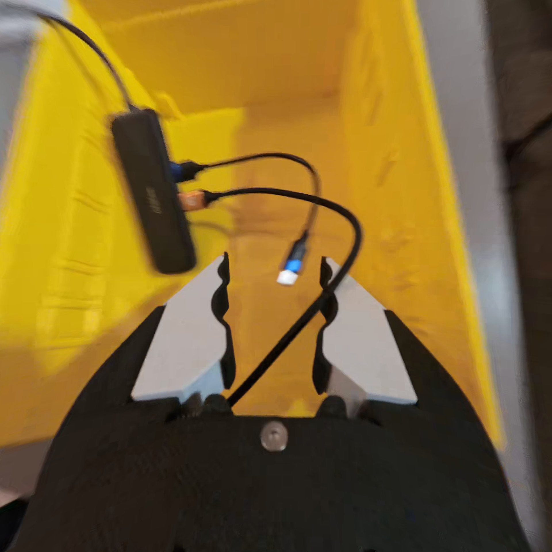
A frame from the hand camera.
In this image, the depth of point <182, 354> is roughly 0.072 metres.
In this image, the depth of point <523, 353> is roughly 0.812 metres.
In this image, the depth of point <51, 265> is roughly 0.135 metres.
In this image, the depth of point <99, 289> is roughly 0.163 metres.
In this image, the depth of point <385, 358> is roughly 0.071 metres.
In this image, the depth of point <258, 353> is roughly 0.189 metres.
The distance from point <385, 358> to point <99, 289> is 0.183 metres.
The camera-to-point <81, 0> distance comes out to 0.158 metres.
